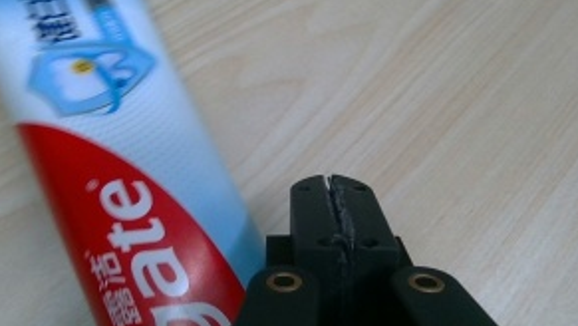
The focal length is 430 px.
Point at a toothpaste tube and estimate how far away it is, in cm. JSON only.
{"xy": [157, 227], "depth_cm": 11.0}
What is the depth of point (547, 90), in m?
0.167
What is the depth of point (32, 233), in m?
0.116
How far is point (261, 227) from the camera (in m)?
0.126
